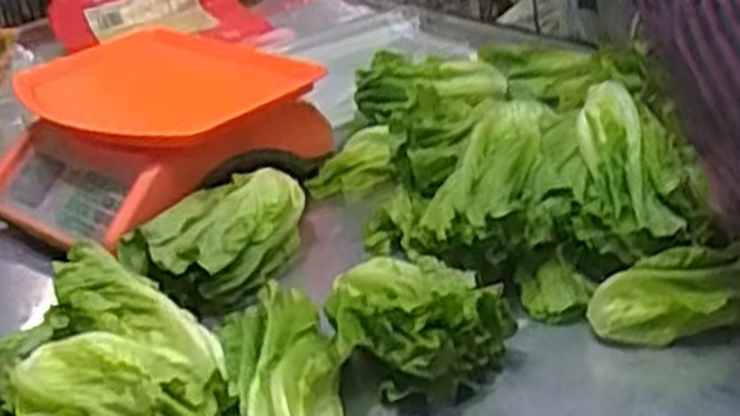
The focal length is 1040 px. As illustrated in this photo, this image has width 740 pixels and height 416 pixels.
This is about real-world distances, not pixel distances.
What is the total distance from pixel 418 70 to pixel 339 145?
0.13 meters

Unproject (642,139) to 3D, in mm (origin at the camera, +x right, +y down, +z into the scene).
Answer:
(225, -57, 854)

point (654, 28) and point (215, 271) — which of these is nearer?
point (654, 28)

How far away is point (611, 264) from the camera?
2.762 ft

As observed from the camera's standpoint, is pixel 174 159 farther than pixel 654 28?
Yes

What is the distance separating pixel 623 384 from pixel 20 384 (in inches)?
17.22

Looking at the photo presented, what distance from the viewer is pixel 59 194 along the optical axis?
1050 millimetres

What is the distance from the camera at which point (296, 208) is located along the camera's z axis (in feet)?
3.18

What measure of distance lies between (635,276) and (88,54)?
2.163 ft

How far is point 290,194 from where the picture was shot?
961 millimetres

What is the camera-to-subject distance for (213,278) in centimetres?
88.9

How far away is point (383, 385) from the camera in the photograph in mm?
764

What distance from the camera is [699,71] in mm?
673

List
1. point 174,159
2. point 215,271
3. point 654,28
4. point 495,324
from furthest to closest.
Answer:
point 174,159
point 215,271
point 495,324
point 654,28

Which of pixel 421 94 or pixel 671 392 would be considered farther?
pixel 421 94

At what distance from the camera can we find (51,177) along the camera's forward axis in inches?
42.56

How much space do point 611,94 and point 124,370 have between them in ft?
1.50

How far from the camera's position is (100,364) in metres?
0.74

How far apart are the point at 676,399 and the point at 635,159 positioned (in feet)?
0.67

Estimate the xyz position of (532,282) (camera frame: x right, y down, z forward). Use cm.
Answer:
(13.7, 6.3, 87.2)

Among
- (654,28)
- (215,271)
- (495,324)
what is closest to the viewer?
(654,28)

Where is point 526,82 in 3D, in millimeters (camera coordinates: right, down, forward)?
(184, -148, 1218)

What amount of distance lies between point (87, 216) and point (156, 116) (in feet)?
0.66
